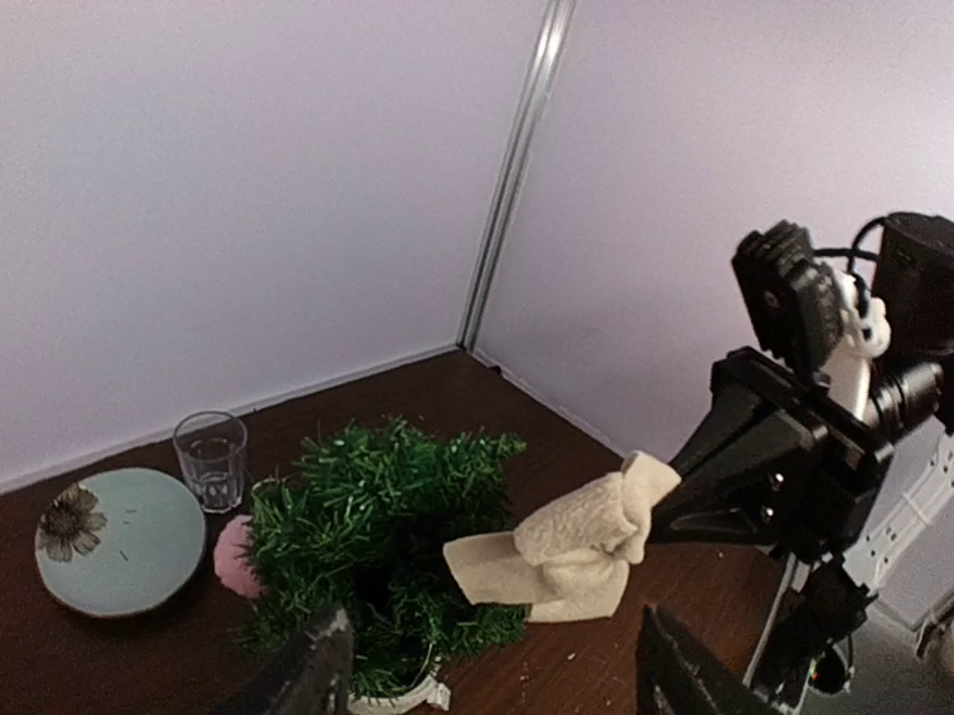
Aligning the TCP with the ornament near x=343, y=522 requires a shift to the left.
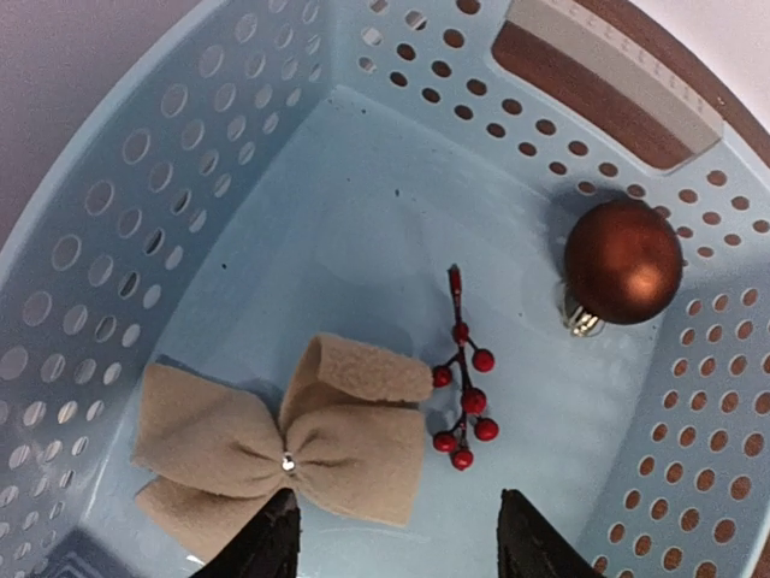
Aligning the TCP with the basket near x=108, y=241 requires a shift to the left.
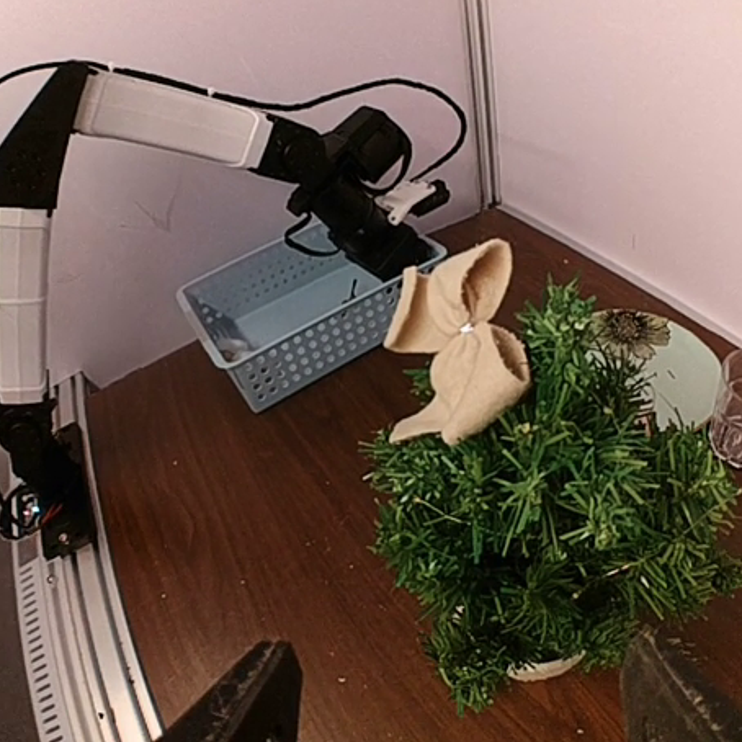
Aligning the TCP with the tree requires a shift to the right.
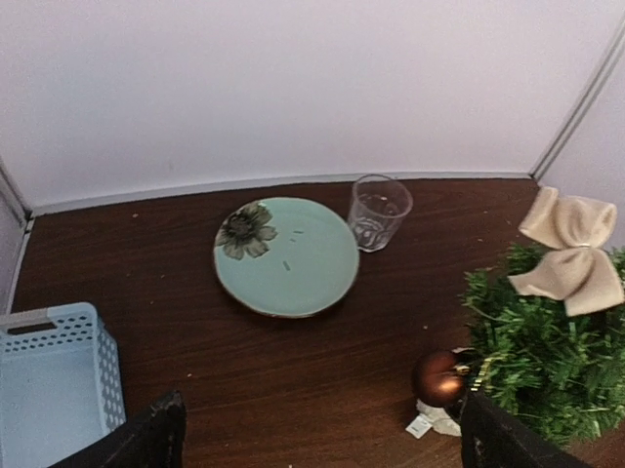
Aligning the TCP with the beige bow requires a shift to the right.
